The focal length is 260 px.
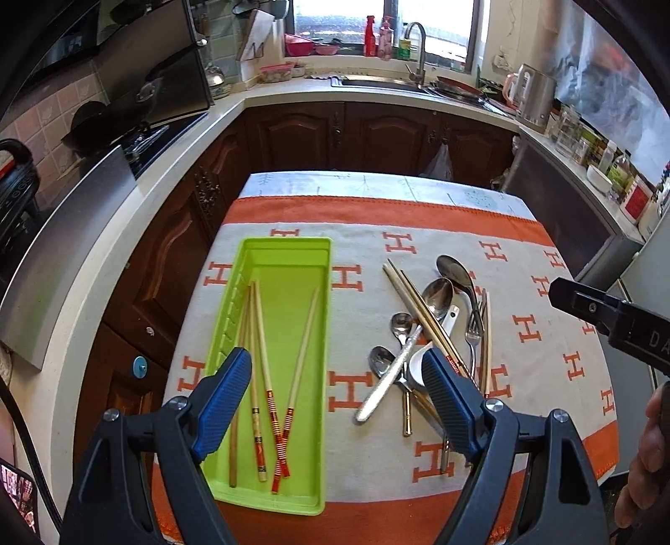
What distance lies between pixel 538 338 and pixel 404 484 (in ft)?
0.888

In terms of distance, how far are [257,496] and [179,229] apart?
0.491m

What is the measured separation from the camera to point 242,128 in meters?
0.757

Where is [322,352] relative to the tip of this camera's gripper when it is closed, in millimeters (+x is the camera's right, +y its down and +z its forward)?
(-11, 35, 130)

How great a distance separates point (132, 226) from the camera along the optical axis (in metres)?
0.284

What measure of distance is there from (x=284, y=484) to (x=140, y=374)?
29.3 centimetres

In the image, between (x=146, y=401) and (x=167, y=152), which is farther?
(x=167, y=152)

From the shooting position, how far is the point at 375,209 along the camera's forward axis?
0.430 meters

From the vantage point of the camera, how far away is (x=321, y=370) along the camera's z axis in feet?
0.851

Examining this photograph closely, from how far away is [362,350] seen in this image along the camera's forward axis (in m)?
0.281

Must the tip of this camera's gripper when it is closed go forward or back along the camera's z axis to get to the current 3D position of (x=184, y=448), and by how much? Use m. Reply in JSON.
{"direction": "back", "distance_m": 0.077}

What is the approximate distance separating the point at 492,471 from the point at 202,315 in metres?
0.334

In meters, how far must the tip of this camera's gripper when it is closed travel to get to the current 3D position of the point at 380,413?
0.153

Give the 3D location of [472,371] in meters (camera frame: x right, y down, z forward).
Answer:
(0.163, 0.102, 0.258)

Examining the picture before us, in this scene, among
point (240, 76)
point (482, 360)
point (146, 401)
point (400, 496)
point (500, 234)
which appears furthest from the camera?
point (240, 76)

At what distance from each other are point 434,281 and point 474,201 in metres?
0.293

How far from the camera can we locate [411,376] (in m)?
0.240

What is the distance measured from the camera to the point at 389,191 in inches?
18.77

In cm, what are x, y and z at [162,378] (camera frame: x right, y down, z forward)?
(-31.5, 17.3, 37.5)

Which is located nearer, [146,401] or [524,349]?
[524,349]

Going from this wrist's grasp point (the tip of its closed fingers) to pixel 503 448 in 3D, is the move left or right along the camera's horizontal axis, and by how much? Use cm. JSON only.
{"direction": "right", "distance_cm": 4.9}

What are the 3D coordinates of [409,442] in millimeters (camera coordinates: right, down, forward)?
(76, 160, 217)

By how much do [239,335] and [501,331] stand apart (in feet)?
1.102

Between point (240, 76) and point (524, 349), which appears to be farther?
point (240, 76)

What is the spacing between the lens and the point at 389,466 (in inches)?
7.98

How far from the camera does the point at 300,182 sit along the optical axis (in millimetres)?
489

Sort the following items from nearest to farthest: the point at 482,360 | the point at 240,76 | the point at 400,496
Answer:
the point at 400,496
the point at 482,360
the point at 240,76
